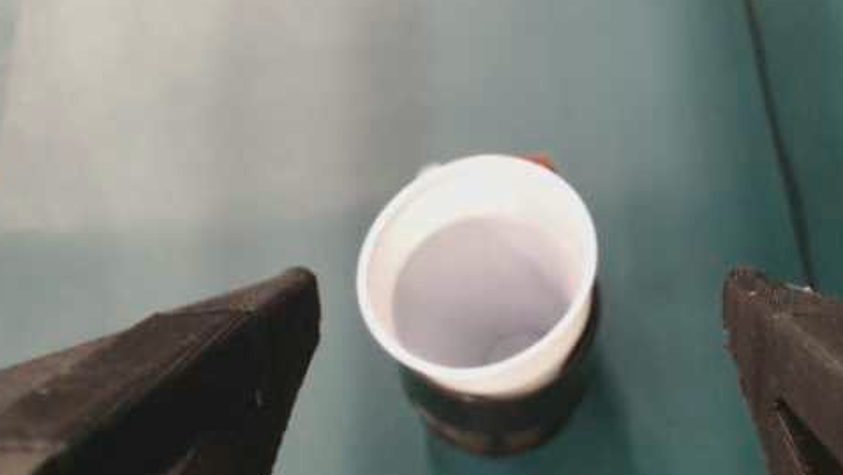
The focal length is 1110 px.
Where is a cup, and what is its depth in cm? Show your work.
Pixel: (478, 260)
Endpoints: (477, 156), (477, 451)
Apparent span = 451 - 156 = 295 px
Actual span ≈ 10.7 cm
Depth = focal length · actual span / apparent span = 1110 · 10.7 / 295 = 40.3 cm
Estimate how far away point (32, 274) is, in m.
0.445
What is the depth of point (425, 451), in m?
0.413
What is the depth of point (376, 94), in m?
0.490
